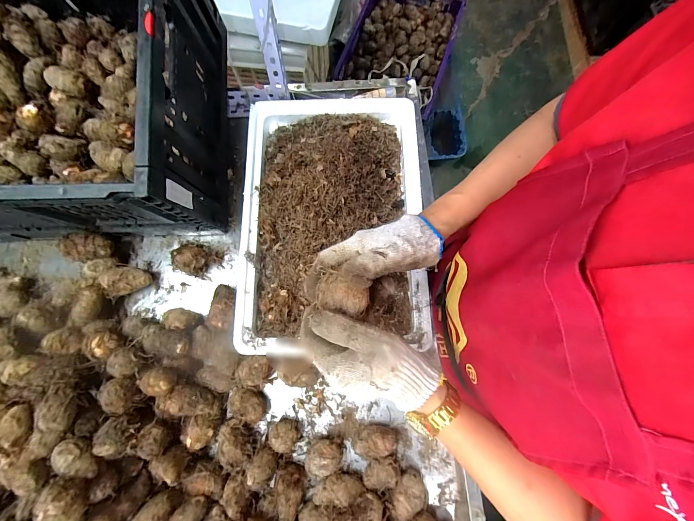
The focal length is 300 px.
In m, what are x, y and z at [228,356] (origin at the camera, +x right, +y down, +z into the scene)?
(-0.169, 0.137, 0.428)

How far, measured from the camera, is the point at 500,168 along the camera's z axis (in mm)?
331

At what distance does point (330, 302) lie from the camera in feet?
0.924

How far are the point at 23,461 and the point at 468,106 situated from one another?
1749 millimetres

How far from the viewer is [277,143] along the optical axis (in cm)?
54.3

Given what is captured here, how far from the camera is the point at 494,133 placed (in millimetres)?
1458

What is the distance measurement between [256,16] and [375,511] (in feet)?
2.306

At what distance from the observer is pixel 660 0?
3.565ft

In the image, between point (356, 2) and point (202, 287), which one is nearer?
point (202, 287)

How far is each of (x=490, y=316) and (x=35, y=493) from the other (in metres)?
0.524

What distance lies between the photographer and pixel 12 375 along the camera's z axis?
0.396 m

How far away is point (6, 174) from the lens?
1.516ft

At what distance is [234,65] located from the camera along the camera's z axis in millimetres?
747

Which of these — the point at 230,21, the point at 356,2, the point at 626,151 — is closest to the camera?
the point at 626,151

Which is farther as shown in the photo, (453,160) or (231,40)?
(453,160)

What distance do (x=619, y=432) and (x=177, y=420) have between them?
1.569 feet

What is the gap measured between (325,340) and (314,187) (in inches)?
9.68

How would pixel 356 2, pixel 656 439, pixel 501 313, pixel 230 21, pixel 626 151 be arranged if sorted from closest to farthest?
pixel 656 439 < pixel 626 151 < pixel 501 313 < pixel 230 21 < pixel 356 2

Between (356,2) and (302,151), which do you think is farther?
(356,2)

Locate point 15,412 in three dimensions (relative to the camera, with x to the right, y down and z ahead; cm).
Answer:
(-38.7, 17.6, 35.0)

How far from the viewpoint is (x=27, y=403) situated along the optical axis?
1.182 feet

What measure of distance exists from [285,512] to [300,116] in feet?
2.015

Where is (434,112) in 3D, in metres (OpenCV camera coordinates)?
(0.379, -0.640, 1.304)
